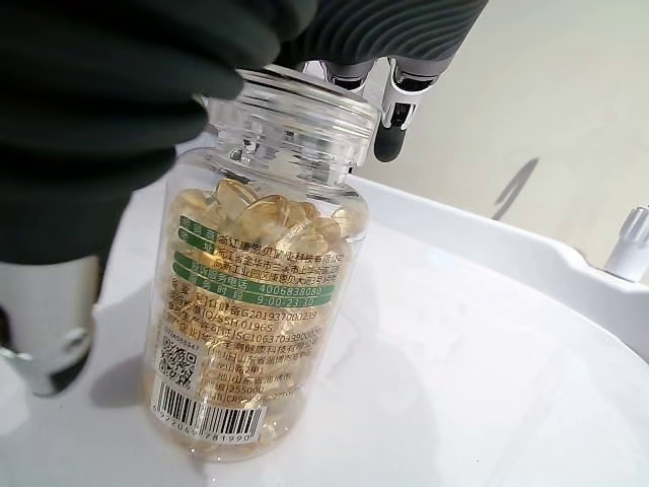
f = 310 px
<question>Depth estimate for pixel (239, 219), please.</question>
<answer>71 millimeters</answer>
